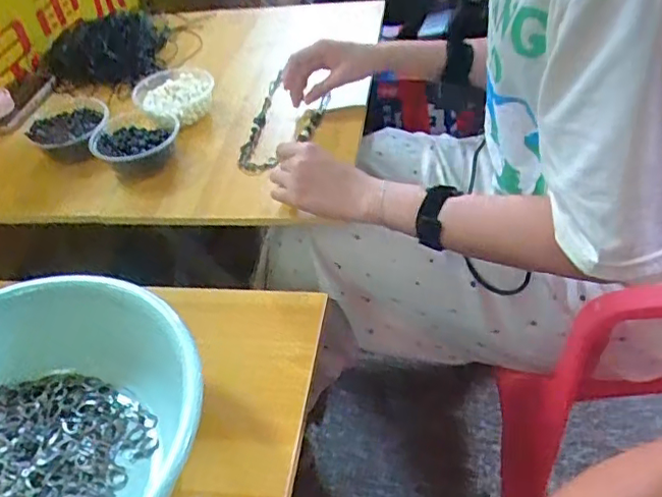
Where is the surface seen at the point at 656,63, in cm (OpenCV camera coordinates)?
(23.6, -13.4, 44.0)

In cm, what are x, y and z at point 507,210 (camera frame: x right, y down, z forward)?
(16.9, -3.6, 58.0)

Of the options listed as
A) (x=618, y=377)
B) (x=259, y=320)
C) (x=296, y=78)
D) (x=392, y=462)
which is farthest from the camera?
(x=392, y=462)

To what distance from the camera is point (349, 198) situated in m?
0.64

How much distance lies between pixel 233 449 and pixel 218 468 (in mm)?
21

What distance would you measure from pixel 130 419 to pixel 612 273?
1.430 feet

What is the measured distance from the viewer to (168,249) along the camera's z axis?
3.329ft

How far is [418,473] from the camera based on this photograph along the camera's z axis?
101.6cm

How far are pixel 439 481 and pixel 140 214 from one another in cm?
65.3

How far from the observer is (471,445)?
1.03 metres

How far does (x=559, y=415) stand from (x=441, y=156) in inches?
14.64

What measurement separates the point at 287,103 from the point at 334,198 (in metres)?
0.25

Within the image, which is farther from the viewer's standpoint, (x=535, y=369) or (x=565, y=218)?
(x=535, y=369)

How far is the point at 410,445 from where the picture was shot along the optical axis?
3.442ft

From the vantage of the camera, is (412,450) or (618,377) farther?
(412,450)

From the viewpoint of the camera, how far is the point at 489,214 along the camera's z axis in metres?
0.58

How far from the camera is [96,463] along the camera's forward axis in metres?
0.52

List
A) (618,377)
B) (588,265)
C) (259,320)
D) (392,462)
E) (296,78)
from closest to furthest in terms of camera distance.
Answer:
(588,265) → (259,320) → (618,377) → (296,78) → (392,462)

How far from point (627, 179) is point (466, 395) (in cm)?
69.1

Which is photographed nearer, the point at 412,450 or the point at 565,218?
the point at 565,218

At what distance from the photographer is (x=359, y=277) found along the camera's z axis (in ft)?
2.38

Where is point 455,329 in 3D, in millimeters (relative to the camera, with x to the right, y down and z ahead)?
(144, 94, 704)

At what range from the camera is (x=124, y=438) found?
1.747ft
